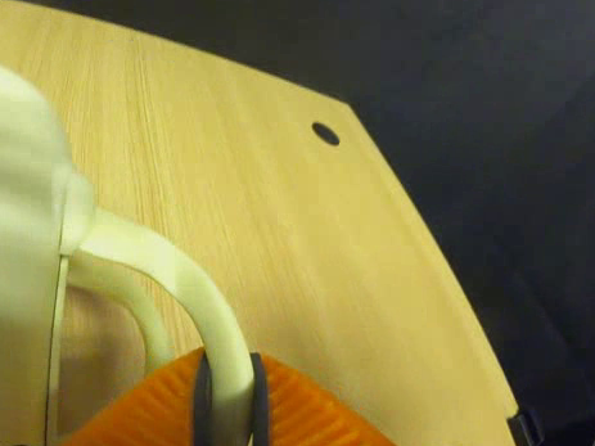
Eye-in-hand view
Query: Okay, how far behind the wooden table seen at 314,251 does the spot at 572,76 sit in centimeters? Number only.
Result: 28.7
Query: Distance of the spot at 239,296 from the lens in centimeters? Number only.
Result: 37.4
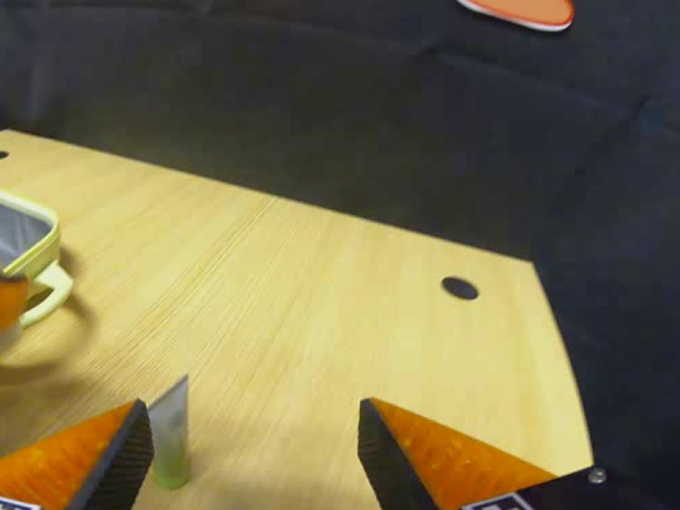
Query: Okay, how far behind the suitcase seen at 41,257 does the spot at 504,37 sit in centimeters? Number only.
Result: 11.5
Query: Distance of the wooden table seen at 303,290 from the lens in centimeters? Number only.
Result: 49.7
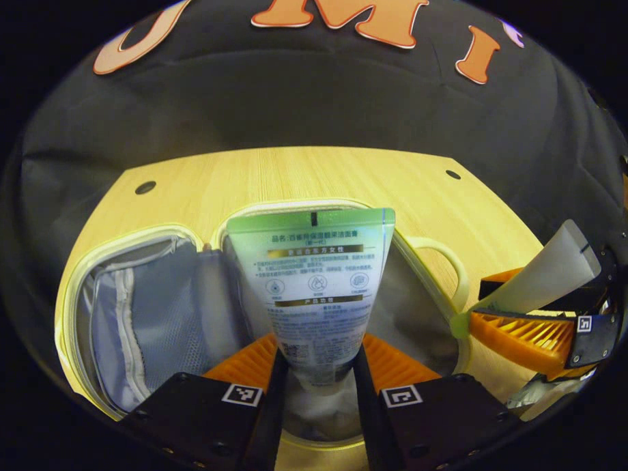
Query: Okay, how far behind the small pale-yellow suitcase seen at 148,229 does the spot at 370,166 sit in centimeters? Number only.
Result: 31.4
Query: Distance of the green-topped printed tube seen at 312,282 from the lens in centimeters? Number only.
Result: 7.4
